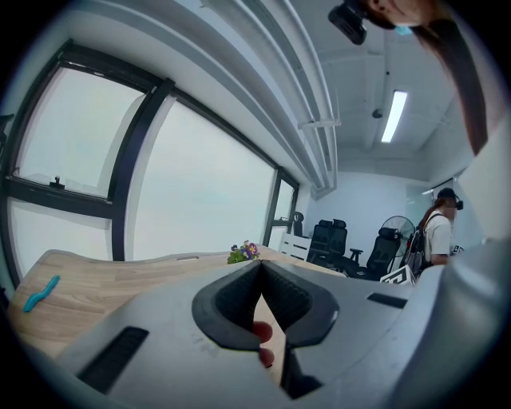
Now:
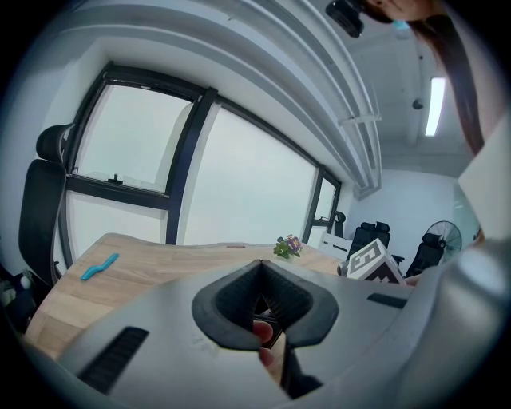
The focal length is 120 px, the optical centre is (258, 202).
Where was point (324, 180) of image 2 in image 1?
[283, 181]
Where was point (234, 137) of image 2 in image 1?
[188, 135]
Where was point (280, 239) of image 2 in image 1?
[235, 247]
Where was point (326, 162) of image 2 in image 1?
[284, 164]
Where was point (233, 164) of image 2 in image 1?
[185, 164]
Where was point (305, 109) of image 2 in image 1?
[266, 109]
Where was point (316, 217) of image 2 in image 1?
[276, 218]
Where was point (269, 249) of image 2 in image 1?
[225, 258]
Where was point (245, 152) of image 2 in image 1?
[199, 151]
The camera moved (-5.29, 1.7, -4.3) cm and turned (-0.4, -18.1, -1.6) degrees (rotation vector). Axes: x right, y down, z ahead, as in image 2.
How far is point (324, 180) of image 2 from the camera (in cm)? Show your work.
In image 1: (283, 181)
Lens distortion: too large to triangulate
Depth by eye ~ 181.1 cm
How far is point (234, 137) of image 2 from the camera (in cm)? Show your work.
In image 1: (188, 135)
Lens distortion: too large to triangulate
Depth by eye ~ 93.7 cm
